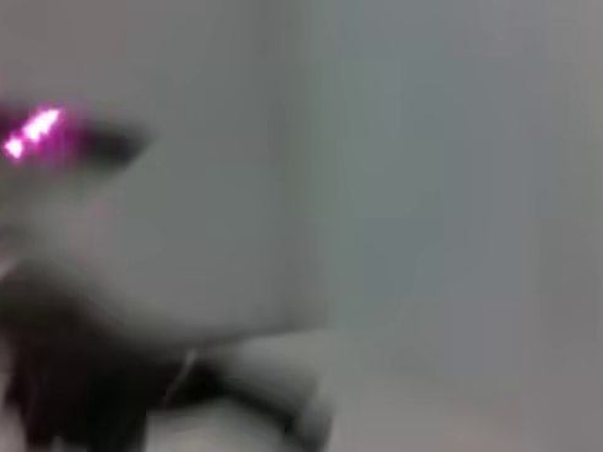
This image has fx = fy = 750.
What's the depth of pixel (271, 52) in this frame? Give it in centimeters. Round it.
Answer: 80 centimeters or so.
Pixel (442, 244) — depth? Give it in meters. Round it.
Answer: Maybe 0.65 meters.
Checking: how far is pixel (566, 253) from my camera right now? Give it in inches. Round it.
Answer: 21 inches from the camera.
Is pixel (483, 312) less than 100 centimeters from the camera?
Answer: Yes
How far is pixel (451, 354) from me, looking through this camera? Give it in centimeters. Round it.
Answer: Around 65 centimeters.
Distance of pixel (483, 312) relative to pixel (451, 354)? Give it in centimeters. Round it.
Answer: About 6 centimeters, straight-line.
